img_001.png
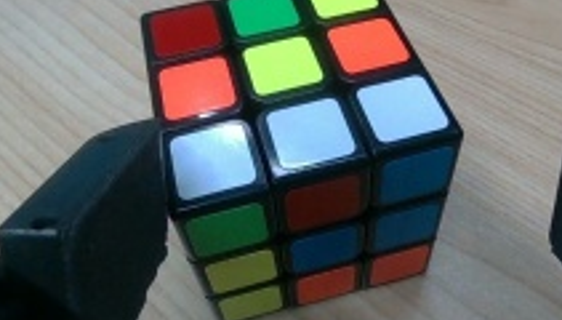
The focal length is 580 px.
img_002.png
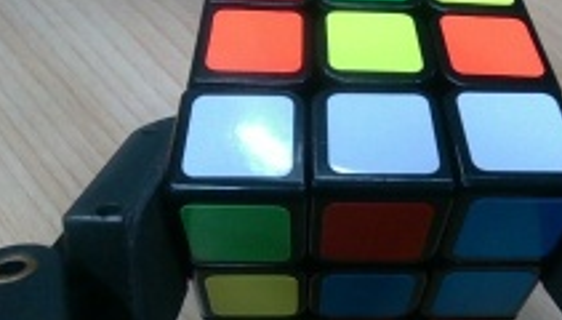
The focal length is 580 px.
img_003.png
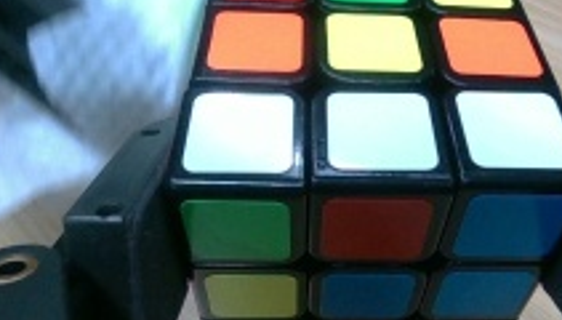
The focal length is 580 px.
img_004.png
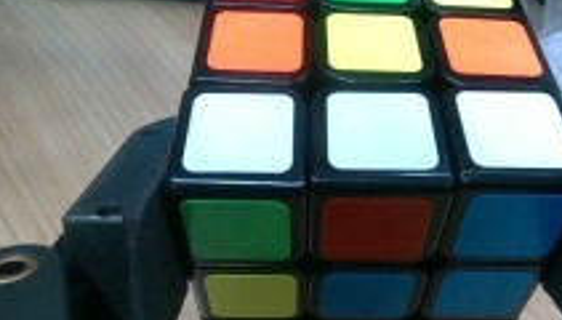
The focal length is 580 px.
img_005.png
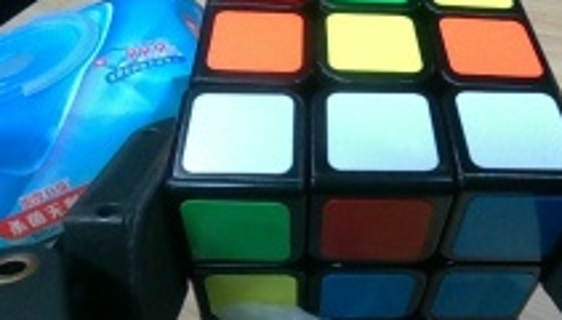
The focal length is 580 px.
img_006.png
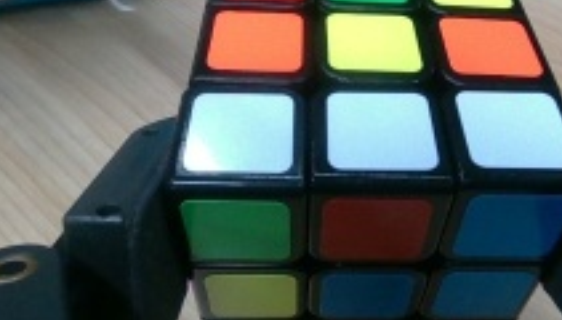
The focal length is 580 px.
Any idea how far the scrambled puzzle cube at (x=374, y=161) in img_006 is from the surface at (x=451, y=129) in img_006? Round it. The direct distance between the scrambled puzzle cube at (x=374, y=161) in img_006 and the surface at (x=451, y=129) in img_006 works out to 1 cm.
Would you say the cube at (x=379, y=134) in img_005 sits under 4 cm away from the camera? no
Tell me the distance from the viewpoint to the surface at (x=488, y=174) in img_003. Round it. Measured from the camera, the surface at (x=488, y=174) in img_003 is 7 cm away.
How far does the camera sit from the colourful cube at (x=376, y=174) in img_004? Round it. The camera is separated from the colourful cube at (x=376, y=174) in img_004 by 7 cm.
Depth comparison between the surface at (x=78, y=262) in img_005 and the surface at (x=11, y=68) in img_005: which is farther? From the camera's viewpoint, the farther of the surface at (x=78, y=262) in img_005 and the surface at (x=11, y=68) in img_005 is the surface at (x=11, y=68) in img_005.
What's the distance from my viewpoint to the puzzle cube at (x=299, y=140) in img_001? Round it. The scene depth at the puzzle cube at (x=299, y=140) in img_001 is 9 cm.
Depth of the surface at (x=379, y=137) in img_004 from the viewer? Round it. The estimated depth of the surface at (x=379, y=137) in img_004 from the camera is 8 cm.
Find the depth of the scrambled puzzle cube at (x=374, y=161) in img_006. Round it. The distance from the camera to the scrambled puzzle cube at (x=374, y=161) in img_006 is 7 cm.
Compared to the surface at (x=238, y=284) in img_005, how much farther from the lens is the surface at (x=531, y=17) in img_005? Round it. The additional distance from the camera to the surface at (x=531, y=17) in img_005, beyond the surface at (x=238, y=284) in img_005, is 25 cm.
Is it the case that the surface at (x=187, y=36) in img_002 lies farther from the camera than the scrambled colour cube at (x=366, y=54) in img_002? yes
